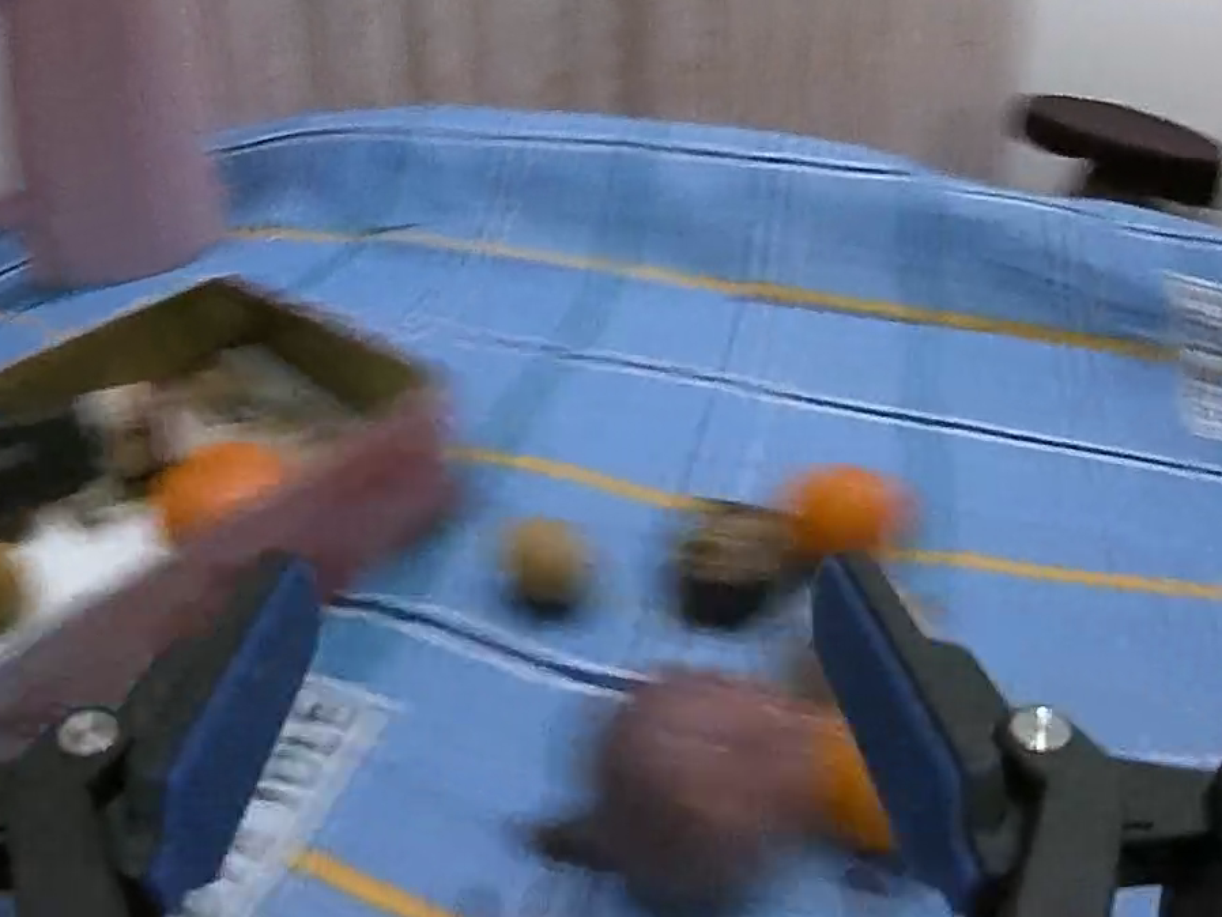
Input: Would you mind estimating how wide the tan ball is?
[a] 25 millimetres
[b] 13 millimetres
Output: [a]
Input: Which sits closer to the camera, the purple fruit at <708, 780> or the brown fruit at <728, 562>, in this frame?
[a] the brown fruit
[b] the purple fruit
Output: [b]
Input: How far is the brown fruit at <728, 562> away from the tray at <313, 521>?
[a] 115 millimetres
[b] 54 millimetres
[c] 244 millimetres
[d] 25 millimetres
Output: [a]
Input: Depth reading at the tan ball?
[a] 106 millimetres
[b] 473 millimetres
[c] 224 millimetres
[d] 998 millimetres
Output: [c]
